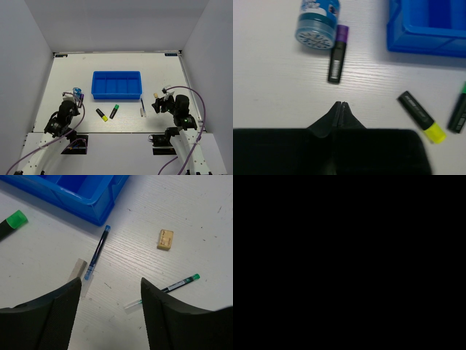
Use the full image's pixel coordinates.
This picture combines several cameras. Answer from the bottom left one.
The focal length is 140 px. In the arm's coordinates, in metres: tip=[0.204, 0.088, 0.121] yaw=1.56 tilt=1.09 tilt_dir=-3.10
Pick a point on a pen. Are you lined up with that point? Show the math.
Pen: at (96, 252)
Where the gripper would land if lowered straight down: (119, 285)
Error right in the image ≈ -0.042 m
Error up in the image ≈ 0.062 m
Image right, in the arm's axes = (cos(yaw), sin(yaw)) = (cos(1.56), sin(1.56)) = (0.011, 1.000)
Image up, in the arm's axes = (-sin(yaw), cos(yaw)) = (-1.000, 0.011)
Move = error right × image right + error up × image up = -0.042 × (0.011, 1.000) + 0.062 × (-1.000, 0.011) = (-0.062, -0.041) m
New position = tip + move = (0.204, 0.088) + (-0.062, -0.041) = (0.142, 0.047) m
Distance to move = √((-0.062)² + (-0.041)²) = 0.074 m
Lined up (within 0.02 m)? 0.074 ≥ 0.02, so no
